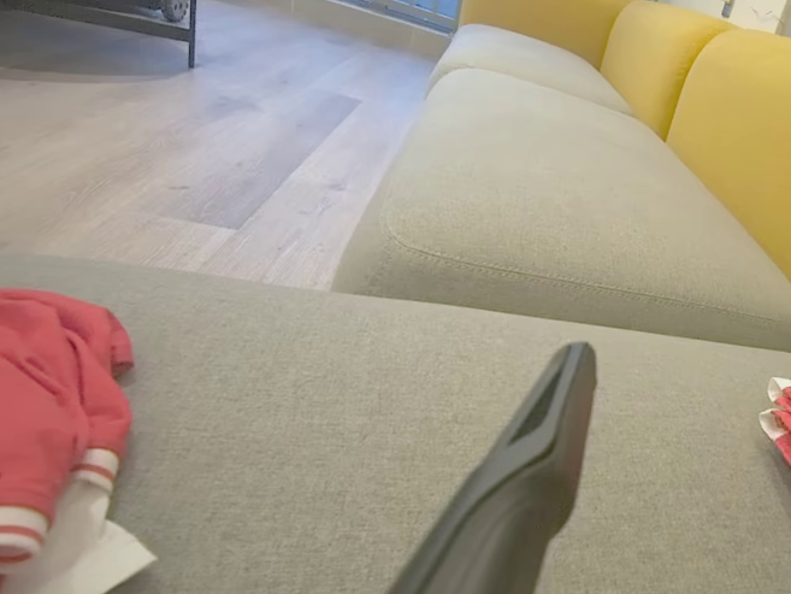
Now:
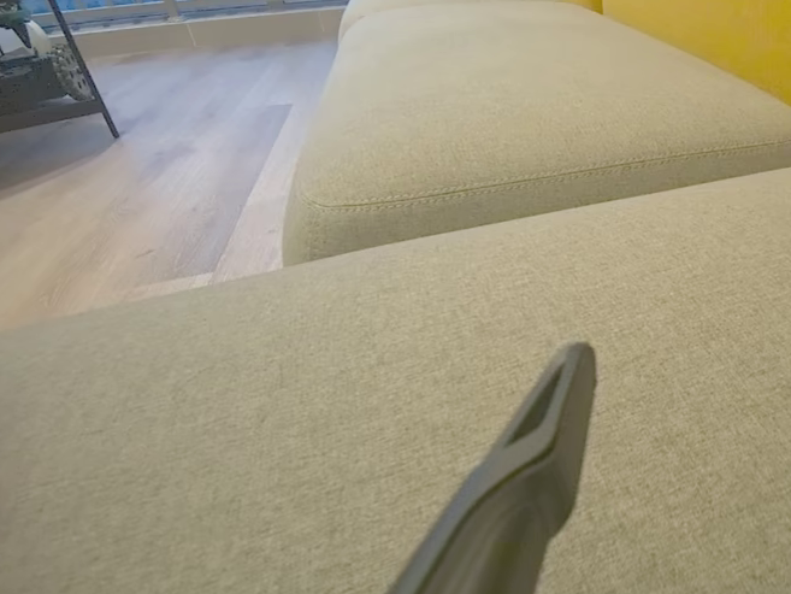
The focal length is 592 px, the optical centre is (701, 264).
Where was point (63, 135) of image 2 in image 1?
[142, 46]
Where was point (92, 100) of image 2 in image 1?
[184, 28]
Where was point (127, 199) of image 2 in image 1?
[180, 130]
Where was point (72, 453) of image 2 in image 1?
[216, 410]
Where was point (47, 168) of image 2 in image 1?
[118, 71]
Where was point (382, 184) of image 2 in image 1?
[452, 242]
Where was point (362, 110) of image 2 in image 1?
[453, 167]
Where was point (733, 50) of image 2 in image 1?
[766, 223]
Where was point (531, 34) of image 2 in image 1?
[604, 145]
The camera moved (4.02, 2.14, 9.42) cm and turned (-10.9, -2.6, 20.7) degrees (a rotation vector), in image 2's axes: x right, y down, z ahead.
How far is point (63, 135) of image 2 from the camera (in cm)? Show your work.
Match in image 1: (142, 46)
Lens distortion: too large to triangulate
Estimated depth ~ 170.1 cm
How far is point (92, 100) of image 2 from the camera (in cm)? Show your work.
Match in image 1: (184, 28)
Lens distortion: too large to triangulate
Estimated depth ~ 166.6 cm
